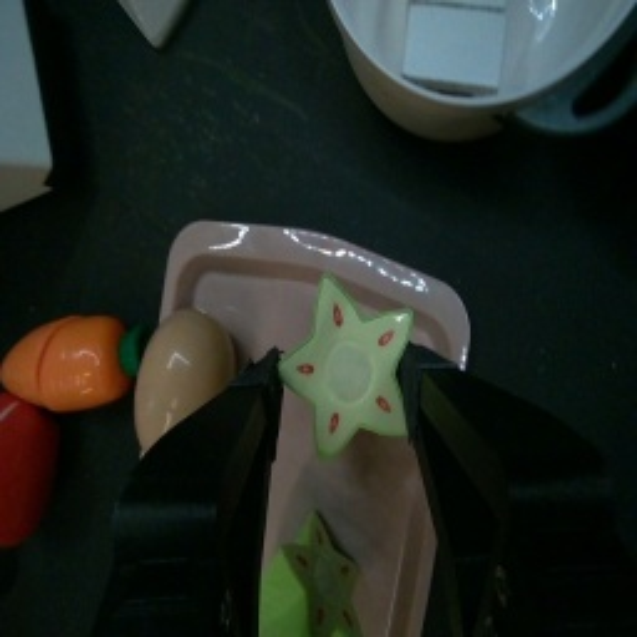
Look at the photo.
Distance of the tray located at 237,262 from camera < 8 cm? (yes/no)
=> no
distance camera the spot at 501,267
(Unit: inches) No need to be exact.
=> approx. 7 in
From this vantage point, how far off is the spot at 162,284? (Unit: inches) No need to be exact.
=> approx. 8 in
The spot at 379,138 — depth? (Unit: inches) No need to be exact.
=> approx. 7 in
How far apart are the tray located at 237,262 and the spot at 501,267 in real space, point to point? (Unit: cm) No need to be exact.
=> approx. 12 cm
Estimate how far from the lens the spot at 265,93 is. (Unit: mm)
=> approx. 191 mm
